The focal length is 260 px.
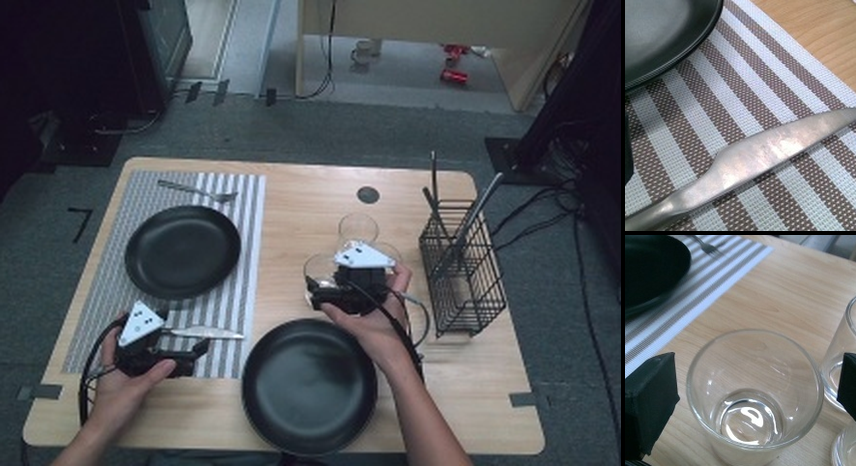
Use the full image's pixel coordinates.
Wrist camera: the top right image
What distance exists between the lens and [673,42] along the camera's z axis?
0.527 feet

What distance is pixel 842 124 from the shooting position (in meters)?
0.152

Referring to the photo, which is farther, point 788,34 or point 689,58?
point 788,34

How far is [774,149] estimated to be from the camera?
0.134 meters

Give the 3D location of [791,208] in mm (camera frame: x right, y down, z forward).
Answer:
(23, 43, 123)

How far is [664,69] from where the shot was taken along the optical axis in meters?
0.129

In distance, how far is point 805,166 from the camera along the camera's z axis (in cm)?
13.7

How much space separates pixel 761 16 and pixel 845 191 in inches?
5.93

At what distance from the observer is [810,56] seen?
7.56 inches

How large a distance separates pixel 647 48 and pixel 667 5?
5.1 centimetres

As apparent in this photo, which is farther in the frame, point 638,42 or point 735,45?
point 735,45

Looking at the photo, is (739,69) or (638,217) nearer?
(638,217)

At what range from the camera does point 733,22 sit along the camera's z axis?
20.6cm

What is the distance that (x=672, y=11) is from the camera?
19.0cm

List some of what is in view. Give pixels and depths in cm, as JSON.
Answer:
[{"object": "knife", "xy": [745, 163], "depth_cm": 12.8}]

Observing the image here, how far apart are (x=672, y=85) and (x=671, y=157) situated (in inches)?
1.93

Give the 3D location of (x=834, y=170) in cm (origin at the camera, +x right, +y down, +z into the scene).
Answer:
(4.9, 2.9, 13.8)
